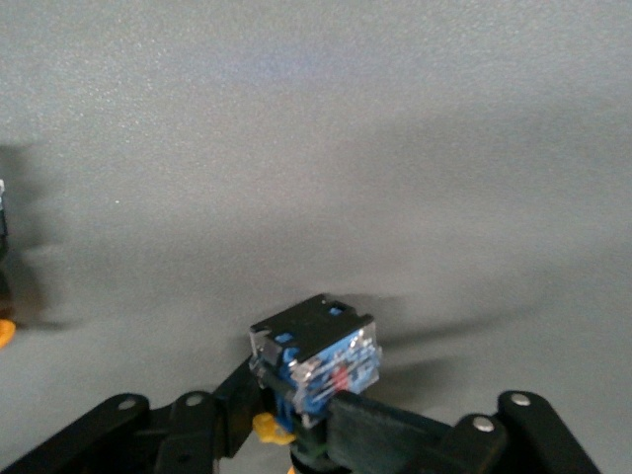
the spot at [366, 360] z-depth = 5.2 inches
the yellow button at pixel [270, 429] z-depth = 5.1 inches
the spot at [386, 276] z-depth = 5.8 inches
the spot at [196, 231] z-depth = 5.7 inches
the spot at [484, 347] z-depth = 6.1 inches
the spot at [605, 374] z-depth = 6.2 inches
